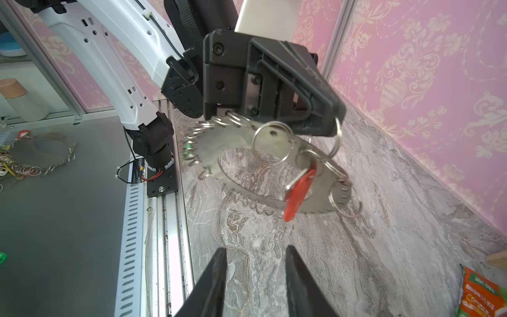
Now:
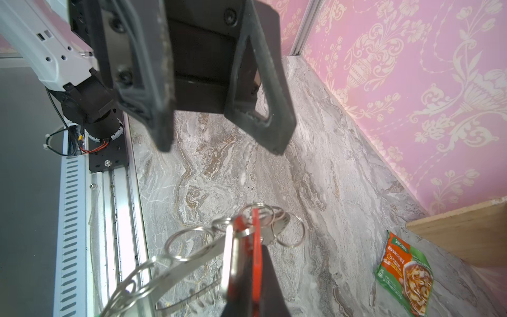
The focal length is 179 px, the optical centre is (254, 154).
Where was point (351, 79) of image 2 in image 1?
[385, 99]
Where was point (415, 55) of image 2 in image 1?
[456, 66]
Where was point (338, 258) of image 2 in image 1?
[399, 295]
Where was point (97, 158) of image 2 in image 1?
[153, 185]
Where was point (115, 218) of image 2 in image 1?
[166, 239]
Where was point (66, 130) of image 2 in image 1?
[131, 163]
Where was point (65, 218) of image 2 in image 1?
[127, 237]
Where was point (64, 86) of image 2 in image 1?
[139, 126]
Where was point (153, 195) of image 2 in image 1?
[197, 218]
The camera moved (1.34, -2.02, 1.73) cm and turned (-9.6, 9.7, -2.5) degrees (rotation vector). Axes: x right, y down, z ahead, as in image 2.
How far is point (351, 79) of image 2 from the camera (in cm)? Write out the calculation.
Match in image 1: (385, 99)
Lens distortion: small, but non-square pixels can throw off triangulation
Estimated depth ≈ 67.5 cm
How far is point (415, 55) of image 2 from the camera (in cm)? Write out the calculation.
Match in image 1: (456, 66)
Lens distortion: small, but non-square pixels can throw off triangulation
Estimated depth ≈ 49.6 cm
